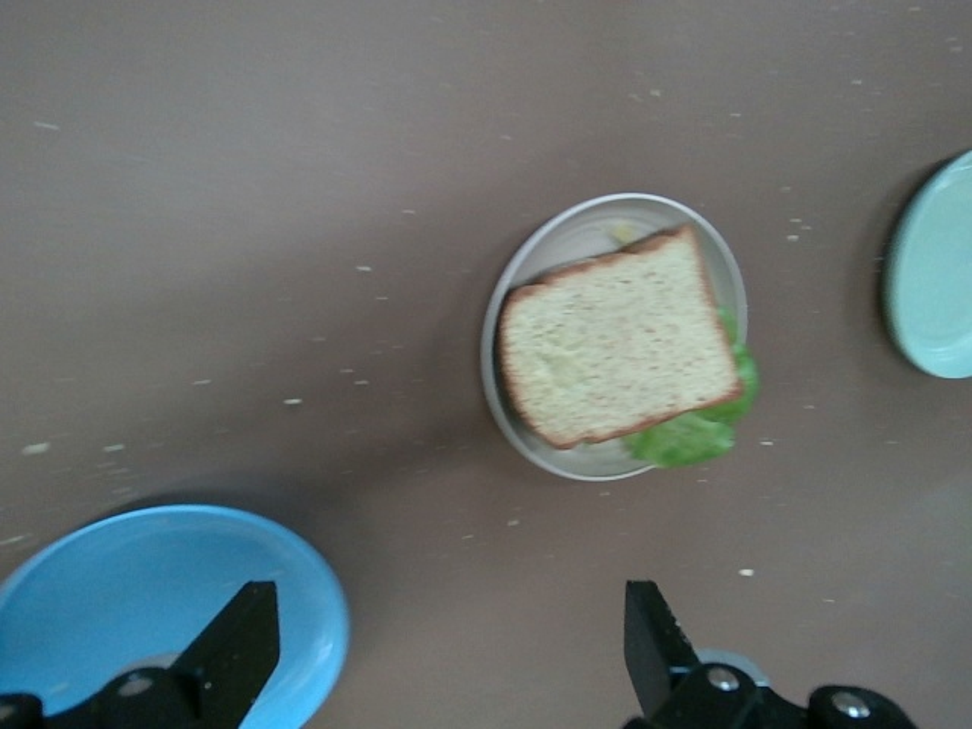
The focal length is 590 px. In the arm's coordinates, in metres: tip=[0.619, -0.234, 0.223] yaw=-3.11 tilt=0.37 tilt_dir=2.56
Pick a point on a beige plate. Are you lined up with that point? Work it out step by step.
Beige plate: pixel (585, 228)
Spot straight below the gripper: (366, 370)
Offset right in the picture ≈ 0.148 m
Offset up in the picture ≈ 0.083 m
Picture right, in the arm's axes = (cos(yaw), sin(yaw)) = (cos(-3.11), sin(-3.11)) = (-1.000, -0.032)
Picture up, in the arm's axes = (-sin(yaw), cos(yaw)) = (0.032, -1.000)
Move = offset right · picture right + offset up · picture up = 0.148 · (-1.000, -0.032) + 0.083 · (0.032, -1.000) = (-0.145, -0.088) m
Target = tip + move = (0.619, -0.234) + (-0.145, -0.088) = (0.474, -0.322) m
Distance to move = √((-0.145)² + (-0.088)²) = 0.170 m
Lined up (within 0.02 m)? 0.170 ≥ 0.02, so no
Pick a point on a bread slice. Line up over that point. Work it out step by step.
Bread slice: pixel (615, 348)
Spot straight below the gripper: (366, 370)
Offset right in the picture ≈ 0.146 m
Offset up in the picture ≈ 0.013 m
Picture right, in the arm's axes = (cos(yaw), sin(yaw)) = (cos(-3.11), sin(-3.11)) = (-1.000, -0.032)
Picture up, in the arm's axes = (-sin(yaw), cos(yaw)) = (0.032, -1.000)
Move = offset right · picture right + offset up · picture up = 0.146 · (-1.000, -0.032) + 0.013 · (0.032, -1.000) = (-0.146, -0.018) m
Target = tip + move = (0.619, -0.234) + (-0.146, -0.018) = (0.473, -0.252) m
Distance to move = √((-0.146)² + (-0.018)²) = 0.147 m
Lined up to begin with (within 0.02 m)? 0.147 ≥ 0.02, so no
